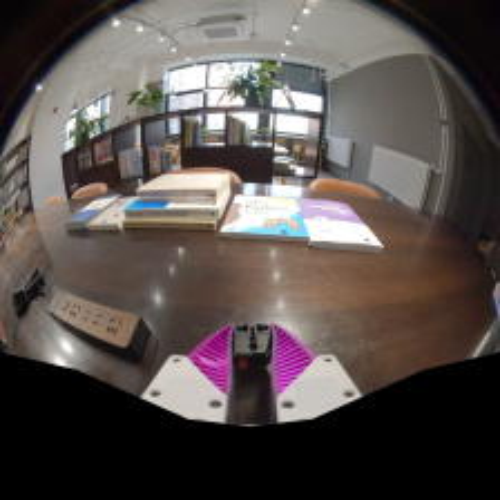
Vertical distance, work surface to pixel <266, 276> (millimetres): 0
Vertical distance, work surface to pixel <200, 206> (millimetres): 53
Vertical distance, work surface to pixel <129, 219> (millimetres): 23
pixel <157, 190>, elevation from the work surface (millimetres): 86
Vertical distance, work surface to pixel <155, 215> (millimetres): 32
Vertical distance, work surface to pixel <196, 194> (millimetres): 76
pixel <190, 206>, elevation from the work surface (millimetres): 53
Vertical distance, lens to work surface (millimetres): 228
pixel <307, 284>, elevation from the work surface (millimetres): 0
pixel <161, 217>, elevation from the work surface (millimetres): 27
